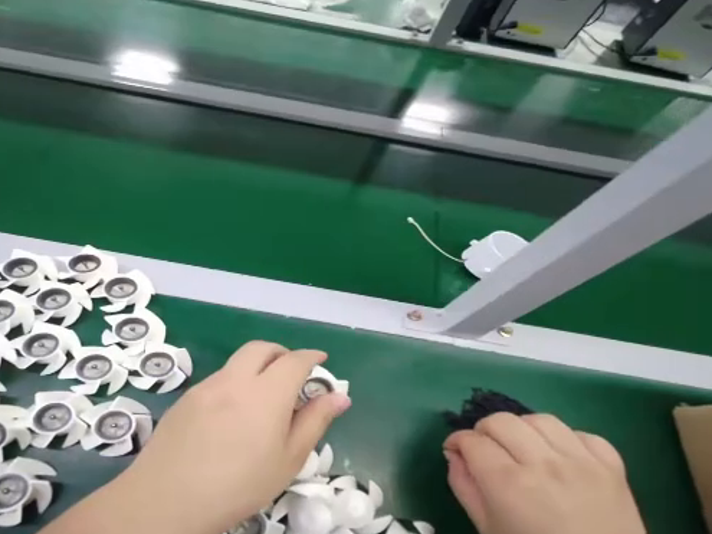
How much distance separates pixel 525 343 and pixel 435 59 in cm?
68.6

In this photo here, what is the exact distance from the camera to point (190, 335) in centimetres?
31.2

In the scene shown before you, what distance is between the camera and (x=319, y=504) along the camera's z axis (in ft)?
0.786

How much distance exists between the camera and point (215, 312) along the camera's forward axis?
326 millimetres

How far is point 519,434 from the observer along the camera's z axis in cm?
26.7

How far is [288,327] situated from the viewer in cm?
34.1

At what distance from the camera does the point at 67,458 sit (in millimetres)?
236

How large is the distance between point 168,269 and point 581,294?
1.348 meters

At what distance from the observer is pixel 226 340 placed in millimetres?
320

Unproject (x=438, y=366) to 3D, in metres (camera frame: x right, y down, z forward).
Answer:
(0.060, 0.104, 0.361)

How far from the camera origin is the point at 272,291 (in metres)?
0.342

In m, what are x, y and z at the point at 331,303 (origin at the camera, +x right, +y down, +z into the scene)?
(-0.022, 0.039, 0.353)

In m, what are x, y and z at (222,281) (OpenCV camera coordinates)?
(-0.104, 0.016, 0.331)

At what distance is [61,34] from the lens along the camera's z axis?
21.99 inches
